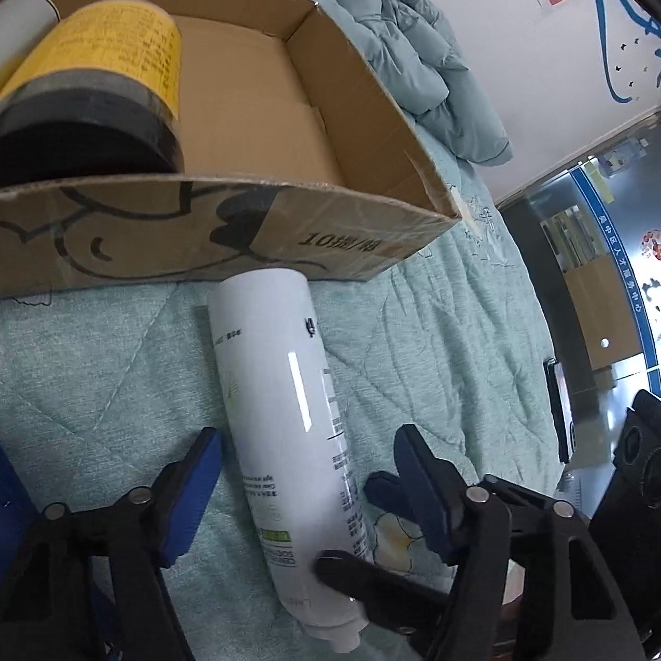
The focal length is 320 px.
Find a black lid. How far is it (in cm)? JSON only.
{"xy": [80, 125], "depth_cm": 5.3}
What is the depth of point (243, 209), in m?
0.102
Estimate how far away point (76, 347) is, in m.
0.107
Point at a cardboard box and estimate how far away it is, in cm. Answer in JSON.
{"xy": [257, 231], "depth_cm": 11.9}
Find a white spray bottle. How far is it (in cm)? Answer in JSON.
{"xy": [283, 402], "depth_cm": 11.2}
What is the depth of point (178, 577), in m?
0.100
